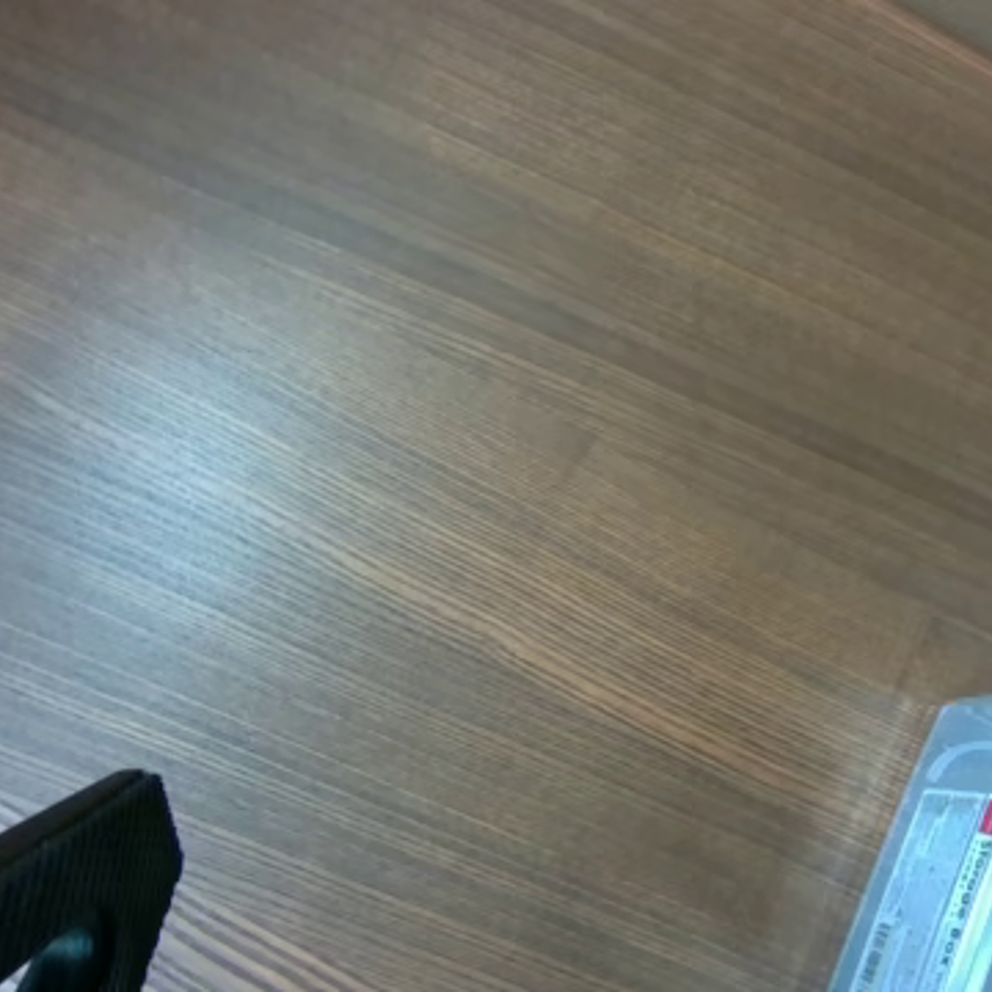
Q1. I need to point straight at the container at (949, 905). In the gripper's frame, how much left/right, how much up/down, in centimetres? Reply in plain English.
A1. The in-plane displacement from the gripper axis to the container at (949, 905) amounts to 11.2 centimetres right and 17.1 centimetres down.

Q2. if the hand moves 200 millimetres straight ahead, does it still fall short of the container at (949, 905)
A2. No

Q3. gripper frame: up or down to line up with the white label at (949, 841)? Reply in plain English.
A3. For pointing at the white label at (949, 841), the required vertical shift in the gripper's own frame is down.

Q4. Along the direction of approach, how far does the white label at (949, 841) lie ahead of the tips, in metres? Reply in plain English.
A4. Along the tool axis, the white label at (949, 841) sits beyond the tool tip by 0.153 metres.

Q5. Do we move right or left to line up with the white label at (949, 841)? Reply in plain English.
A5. With respect to the fingers, the white label at (949, 841) is located on the right.

